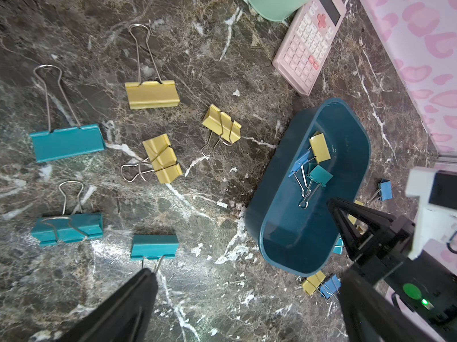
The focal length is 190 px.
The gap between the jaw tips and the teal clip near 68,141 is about 20.1 cm.
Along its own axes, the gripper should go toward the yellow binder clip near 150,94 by 10.4 cm left and 6.3 cm up.
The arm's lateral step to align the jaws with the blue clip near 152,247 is 11.1 cm left.
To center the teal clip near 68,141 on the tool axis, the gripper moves 16.6 cm left and 3.0 cm up.
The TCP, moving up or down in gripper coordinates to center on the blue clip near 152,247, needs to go 9.1 cm down.
